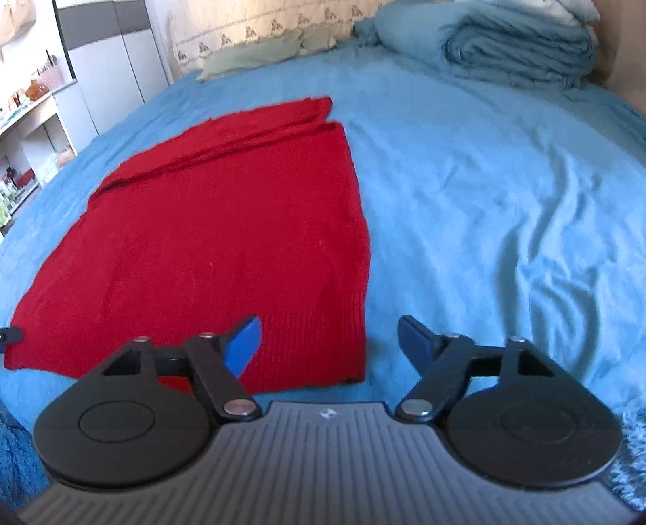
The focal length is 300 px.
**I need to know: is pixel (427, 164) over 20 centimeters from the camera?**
Yep.

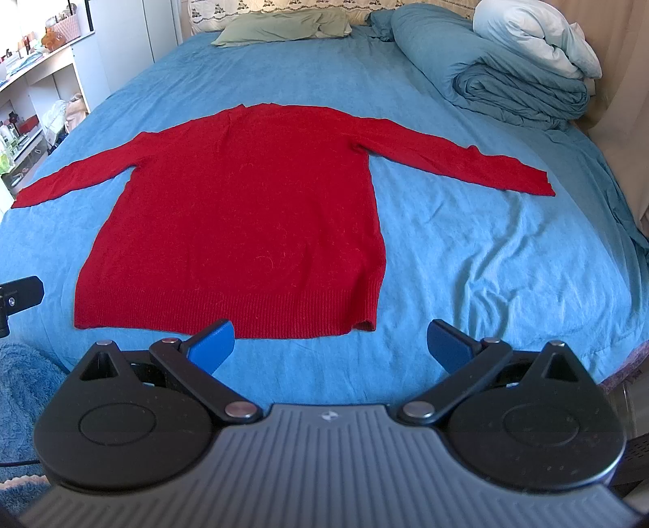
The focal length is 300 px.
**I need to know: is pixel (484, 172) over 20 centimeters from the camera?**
Yep.

